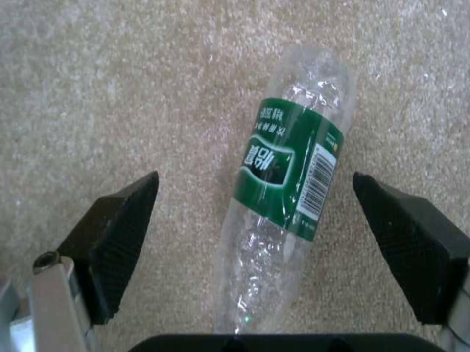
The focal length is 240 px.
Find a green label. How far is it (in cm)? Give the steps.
Position in the image: (294, 144)
Edge pixels: (245, 153), (331, 180)
Size in pixels = sqrt((331 - 245)**2 + (180 - 153)**2) = 90 px
Real size ~ 5.5 cm
Distance from the camera = focal length * real size / size in pixels = 240 * 5.5 / 90 = 14.7 cm
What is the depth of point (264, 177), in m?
0.144
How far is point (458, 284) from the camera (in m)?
0.072
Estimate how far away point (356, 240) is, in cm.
18.7
